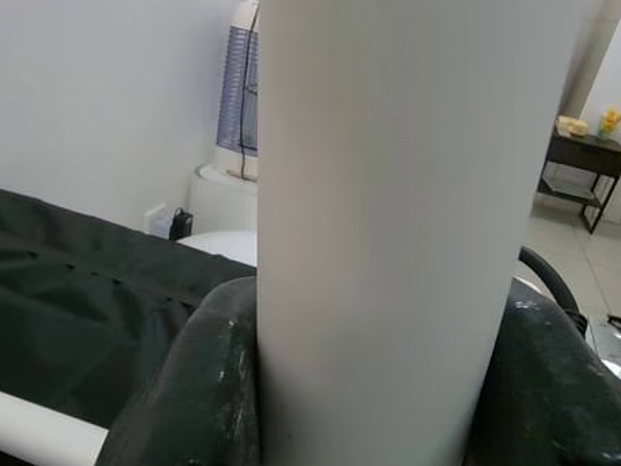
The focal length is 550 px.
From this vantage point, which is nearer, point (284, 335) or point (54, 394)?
point (284, 335)

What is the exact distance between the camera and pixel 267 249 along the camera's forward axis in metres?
0.068

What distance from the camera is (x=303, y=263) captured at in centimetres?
6.4

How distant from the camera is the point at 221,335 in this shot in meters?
0.070

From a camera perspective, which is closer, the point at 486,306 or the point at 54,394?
the point at 486,306

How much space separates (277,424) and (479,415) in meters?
0.028

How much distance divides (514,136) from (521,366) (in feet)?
0.091

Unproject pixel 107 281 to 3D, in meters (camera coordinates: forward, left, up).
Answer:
(0.526, 0.194, -0.046)

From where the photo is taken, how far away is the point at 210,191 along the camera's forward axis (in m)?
1.168

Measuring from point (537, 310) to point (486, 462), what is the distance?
2.2cm

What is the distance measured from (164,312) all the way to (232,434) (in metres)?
0.460

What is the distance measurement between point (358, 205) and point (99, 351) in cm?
42.4

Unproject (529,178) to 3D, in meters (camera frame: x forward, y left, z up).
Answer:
(0.062, -0.024, 0.006)

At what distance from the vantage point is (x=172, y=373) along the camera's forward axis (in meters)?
0.064

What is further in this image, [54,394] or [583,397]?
[54,394]

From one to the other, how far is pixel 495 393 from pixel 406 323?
2.0cm

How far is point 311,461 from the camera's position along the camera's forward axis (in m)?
0.073

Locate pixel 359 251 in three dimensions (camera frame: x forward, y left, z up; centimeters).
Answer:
(6.0, -0.5, -0.2)

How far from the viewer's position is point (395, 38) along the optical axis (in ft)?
0.182

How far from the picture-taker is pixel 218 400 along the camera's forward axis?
61 millimetres

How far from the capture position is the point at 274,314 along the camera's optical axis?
0.069 m
